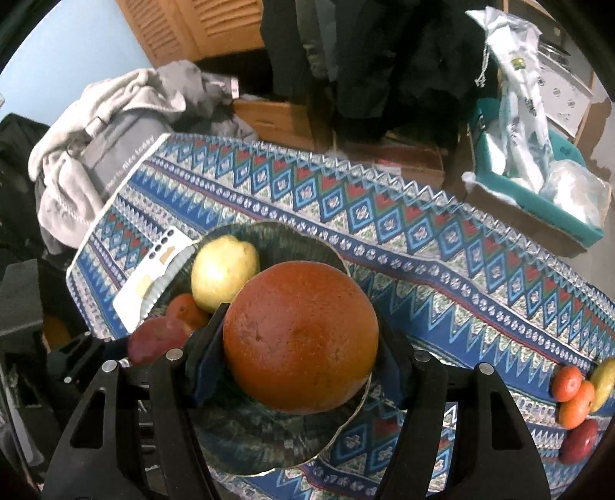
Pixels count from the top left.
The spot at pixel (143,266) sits 29 centimeters from the camera.
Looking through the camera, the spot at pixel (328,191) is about 28 centimeters away.
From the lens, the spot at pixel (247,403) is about 20 centimeters away.
